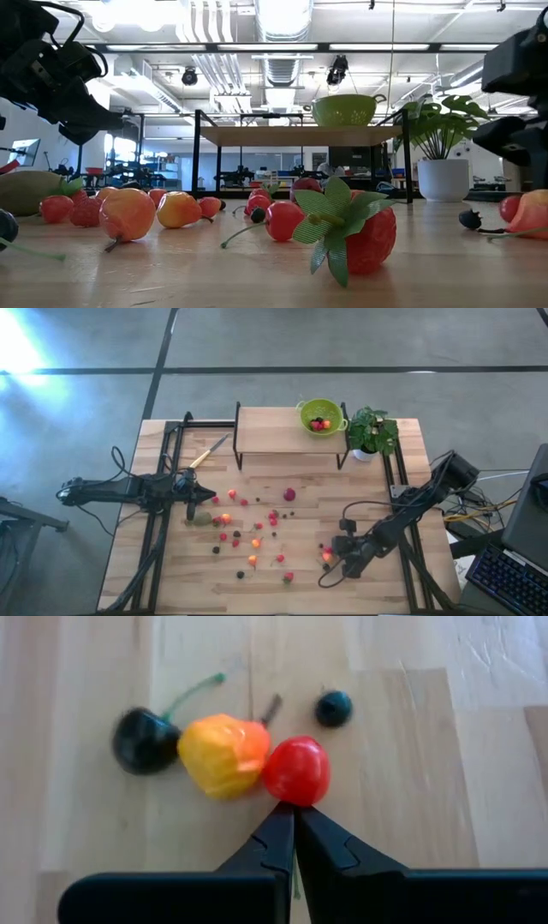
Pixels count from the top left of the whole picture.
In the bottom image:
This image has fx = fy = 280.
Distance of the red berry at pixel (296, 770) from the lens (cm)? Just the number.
10
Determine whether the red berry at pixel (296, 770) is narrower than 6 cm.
yes
